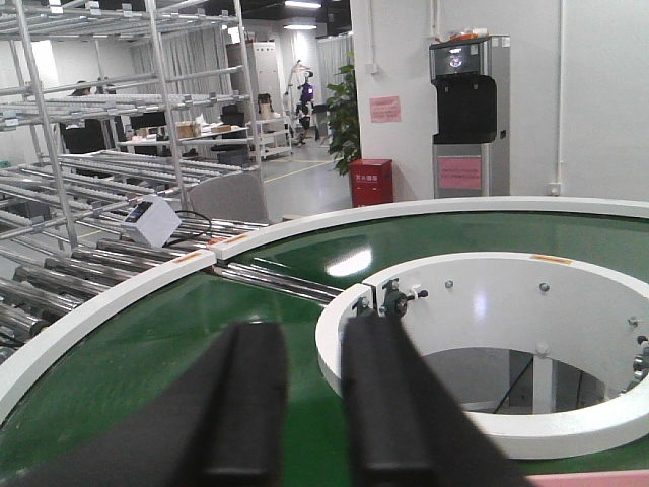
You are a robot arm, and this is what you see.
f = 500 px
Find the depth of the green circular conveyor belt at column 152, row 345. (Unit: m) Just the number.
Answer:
0.96
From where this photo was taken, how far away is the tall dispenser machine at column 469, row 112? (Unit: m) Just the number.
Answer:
3.15
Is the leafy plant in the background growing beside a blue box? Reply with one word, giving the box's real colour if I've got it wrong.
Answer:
Red
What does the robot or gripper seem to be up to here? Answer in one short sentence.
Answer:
It seems to be hovering over an empty stretch of a curved conveyor, perhaps waiting to pick something up.
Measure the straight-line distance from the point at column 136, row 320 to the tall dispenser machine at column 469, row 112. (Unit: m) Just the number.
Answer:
2.64
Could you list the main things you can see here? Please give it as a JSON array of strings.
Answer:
["green curved conveyor belt", "white curved rails", "metal rack with rollers", "black and silver dispenser machine", "red box", "leafy plant", "pink paper signs", "white wall", "ceiling lights", "blurry dark gripper fingers"]
